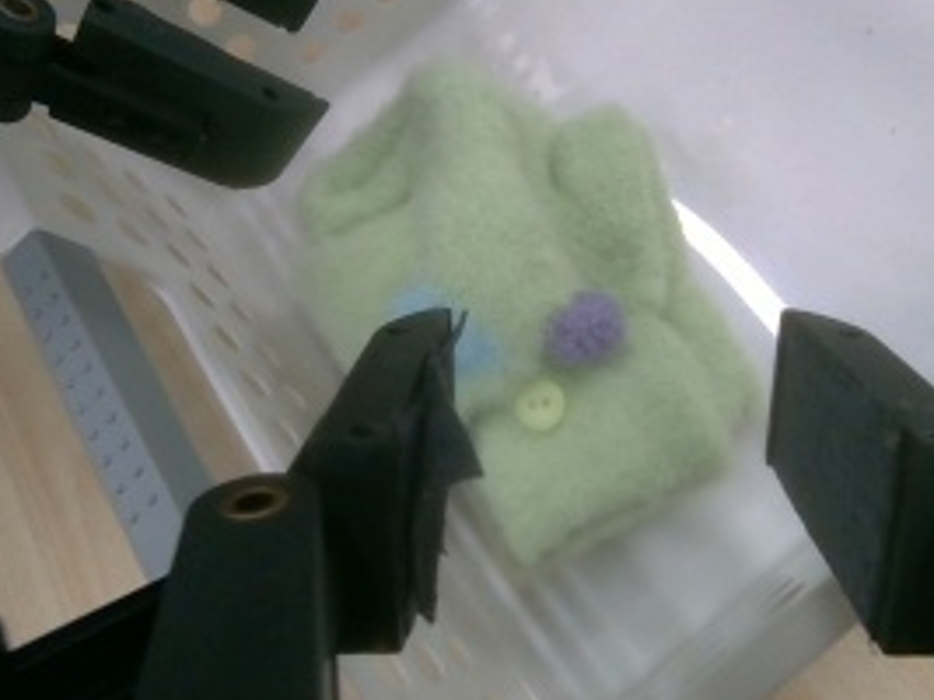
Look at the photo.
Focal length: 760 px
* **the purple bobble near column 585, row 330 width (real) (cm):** 1.6
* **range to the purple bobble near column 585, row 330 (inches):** 6.0
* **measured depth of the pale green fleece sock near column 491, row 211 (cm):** 15.3
